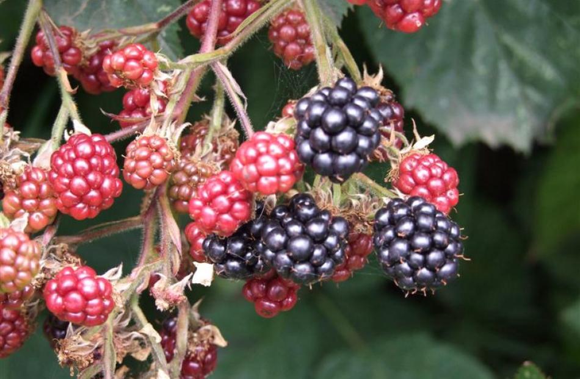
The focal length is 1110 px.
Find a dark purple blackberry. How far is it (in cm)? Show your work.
Location: (338, 129)
Edge pixels: (322, 175), (354, 82)
Apparent span = sqrt((354 - 322)**2 + (175 - 82)**2) = 98 px
Physical span ~ 2.0 cm
Distance from the camera = focal length * physical span / apparent span = 1110 * 2.0 / 98 = 22.7 cm
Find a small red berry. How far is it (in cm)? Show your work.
Location: (85, 176)
Edge pixels: (83, 219), (86, 134)
Apparent span = sqrt((86 - 83)**2 + (219 - 134)**2) = 85 px
Physical span ~ 1.8 cm
Distance from the camera = focal length * physical span / apparent span = 1110 * 1.8 / 85 = 23.5 cm
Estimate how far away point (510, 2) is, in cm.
34.5
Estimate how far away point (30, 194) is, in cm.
24.1
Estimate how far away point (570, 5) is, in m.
0.338
